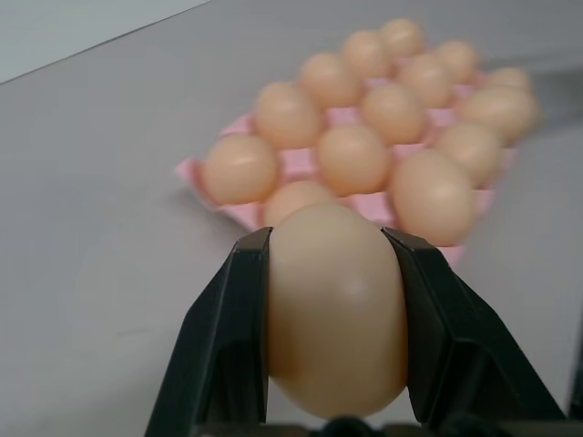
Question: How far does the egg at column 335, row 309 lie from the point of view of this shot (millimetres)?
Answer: 73

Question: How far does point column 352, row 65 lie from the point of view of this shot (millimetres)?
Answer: 248

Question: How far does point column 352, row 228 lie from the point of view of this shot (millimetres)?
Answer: 83

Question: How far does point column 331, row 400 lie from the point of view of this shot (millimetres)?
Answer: 75

